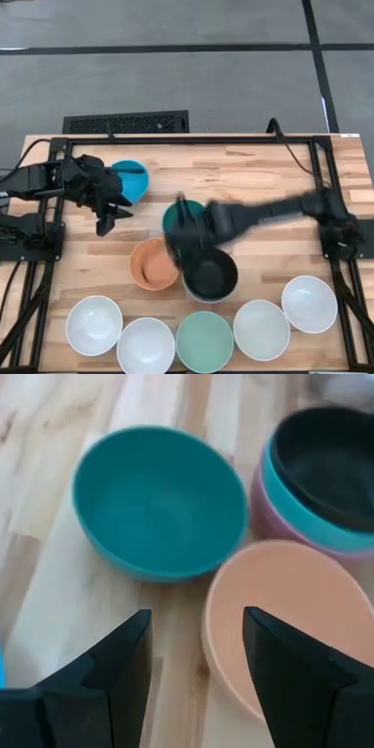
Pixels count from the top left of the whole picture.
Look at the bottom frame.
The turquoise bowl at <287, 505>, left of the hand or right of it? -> right
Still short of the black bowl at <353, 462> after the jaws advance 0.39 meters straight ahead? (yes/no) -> No.
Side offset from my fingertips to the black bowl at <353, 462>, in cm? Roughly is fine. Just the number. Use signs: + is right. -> 19
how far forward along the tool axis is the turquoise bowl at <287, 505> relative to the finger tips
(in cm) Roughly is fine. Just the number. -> 20
